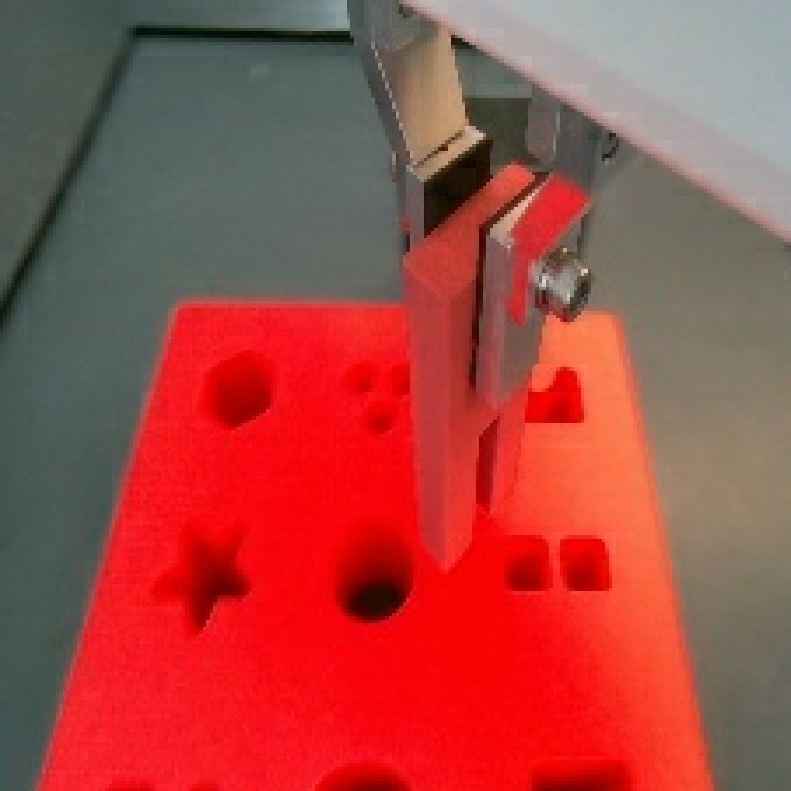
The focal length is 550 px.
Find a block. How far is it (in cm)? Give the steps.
Position in the image: (271, 652)
Opposite edges: (92, 600), (673, 600)
Size in the image = 673 - 92 = 581 px
Actual size ≈ 22.7 cm
Distance from the camera = focal length × actual size / size in the image = 550 × 22.7 / 581 = 21.5 cm
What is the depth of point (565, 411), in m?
0.278
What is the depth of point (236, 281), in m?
0.359
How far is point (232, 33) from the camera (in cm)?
49.5
